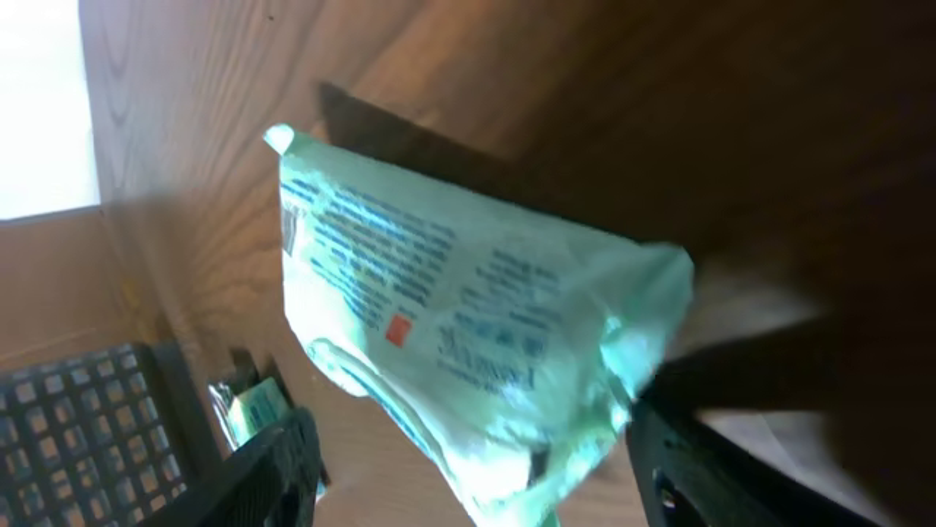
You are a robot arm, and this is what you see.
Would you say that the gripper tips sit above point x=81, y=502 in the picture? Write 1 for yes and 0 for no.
1
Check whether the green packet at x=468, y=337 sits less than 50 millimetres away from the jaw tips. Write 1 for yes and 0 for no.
1
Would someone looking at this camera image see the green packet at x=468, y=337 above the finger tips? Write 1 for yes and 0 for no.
1
